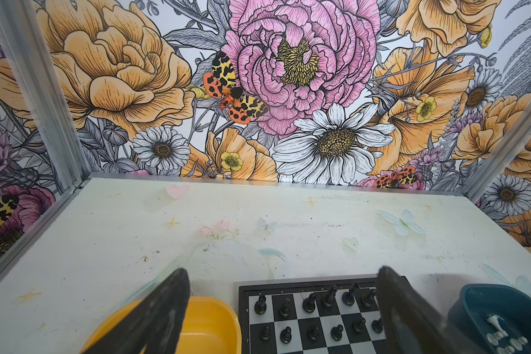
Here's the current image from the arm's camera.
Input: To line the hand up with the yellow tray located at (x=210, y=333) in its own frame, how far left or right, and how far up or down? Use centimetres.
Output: Left: 9.8 centimetres; down: 24.2 centimetres.
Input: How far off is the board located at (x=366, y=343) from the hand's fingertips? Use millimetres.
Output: 320 millimetres.
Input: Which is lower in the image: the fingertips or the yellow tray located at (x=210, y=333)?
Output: The yellow tray located at (x=210, y=333).
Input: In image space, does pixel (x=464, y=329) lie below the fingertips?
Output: Yes.
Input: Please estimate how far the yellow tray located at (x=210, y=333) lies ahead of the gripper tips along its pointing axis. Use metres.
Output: 0.101 metres.
